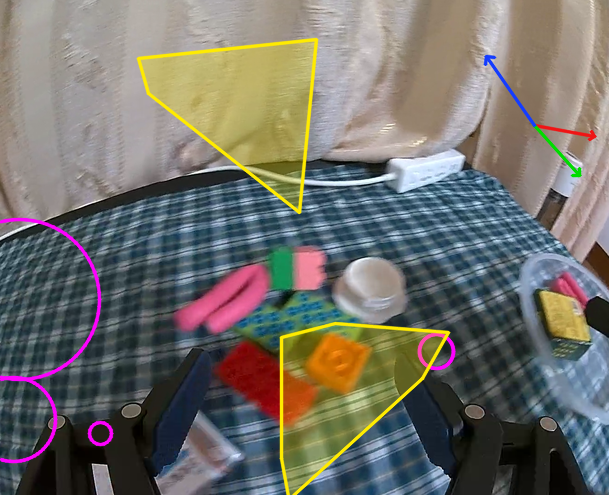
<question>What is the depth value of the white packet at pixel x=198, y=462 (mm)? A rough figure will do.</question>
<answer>around 120 millimeters</answer>
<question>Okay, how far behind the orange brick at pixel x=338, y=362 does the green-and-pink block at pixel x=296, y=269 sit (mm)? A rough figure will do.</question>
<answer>around 52 millimeters</answer>
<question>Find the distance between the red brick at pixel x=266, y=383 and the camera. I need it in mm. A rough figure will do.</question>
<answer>around 166 millimeters</answer>
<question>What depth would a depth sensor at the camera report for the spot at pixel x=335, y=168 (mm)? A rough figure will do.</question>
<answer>around 434 millimeters</answer>
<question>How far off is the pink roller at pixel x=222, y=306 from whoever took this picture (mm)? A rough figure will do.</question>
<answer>around 205 millimeters</answer>
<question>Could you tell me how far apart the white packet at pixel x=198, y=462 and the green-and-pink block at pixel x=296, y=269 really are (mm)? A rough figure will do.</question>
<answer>around 160 millimeters</answer>
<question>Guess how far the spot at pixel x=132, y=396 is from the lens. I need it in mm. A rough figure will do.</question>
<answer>around 163 millimeters</answer>
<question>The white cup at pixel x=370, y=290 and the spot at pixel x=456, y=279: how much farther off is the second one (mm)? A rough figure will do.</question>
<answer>around 39 millimeters</answer>
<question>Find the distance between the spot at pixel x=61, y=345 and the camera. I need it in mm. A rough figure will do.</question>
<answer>around 185 millimeters</answer>
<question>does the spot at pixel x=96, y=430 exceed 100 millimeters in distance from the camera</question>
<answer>no</answer>
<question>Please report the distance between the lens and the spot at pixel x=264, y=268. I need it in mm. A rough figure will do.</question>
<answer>around 235 millimeters</answer>
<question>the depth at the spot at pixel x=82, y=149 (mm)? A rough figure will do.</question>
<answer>around 306 millimeters</answer>
